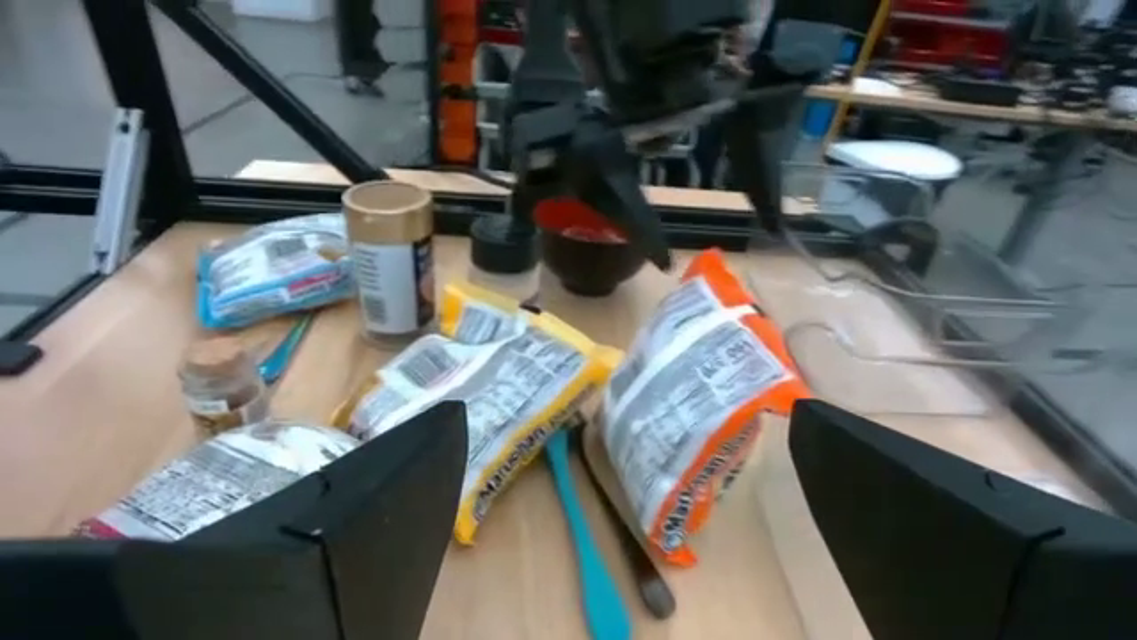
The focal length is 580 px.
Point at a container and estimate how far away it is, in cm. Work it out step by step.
Position in the image: (388, 207)
Edge pixels: (387, 181), (390, 340)
Apparent size = √((390 − 387)² + (340 − 181)²) = 159 px
Actual size ≈ 11.2 cm
Depth = focal length × actual size / apparent size = 580 × 11.2 / 159 = 40.9 cm
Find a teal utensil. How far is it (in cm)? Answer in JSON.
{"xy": [606, 614], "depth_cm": 26.9}
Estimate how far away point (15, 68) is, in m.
3.096
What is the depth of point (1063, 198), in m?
2.503
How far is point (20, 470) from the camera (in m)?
0.313
